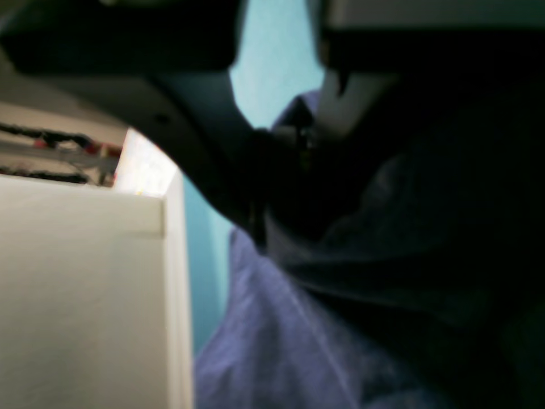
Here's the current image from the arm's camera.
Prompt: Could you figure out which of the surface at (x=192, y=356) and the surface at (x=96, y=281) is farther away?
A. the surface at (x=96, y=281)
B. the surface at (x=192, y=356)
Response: A

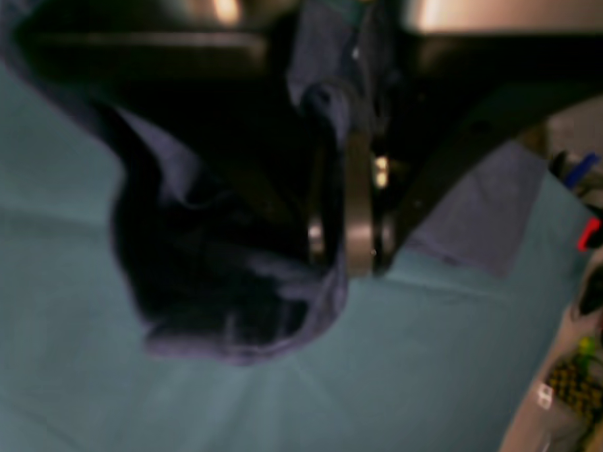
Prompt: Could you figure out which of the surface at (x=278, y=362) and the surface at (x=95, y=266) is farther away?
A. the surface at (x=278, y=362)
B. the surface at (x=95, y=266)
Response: A

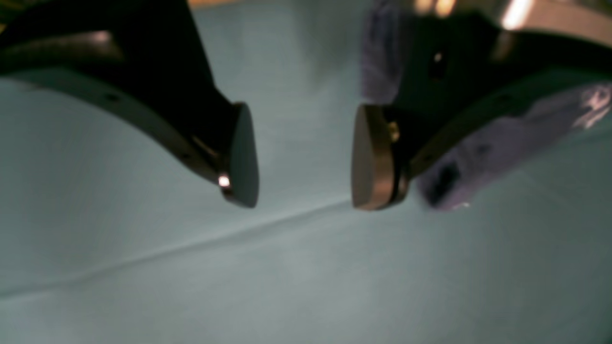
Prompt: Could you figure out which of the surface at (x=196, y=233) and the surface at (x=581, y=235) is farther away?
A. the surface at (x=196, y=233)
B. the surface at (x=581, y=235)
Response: B

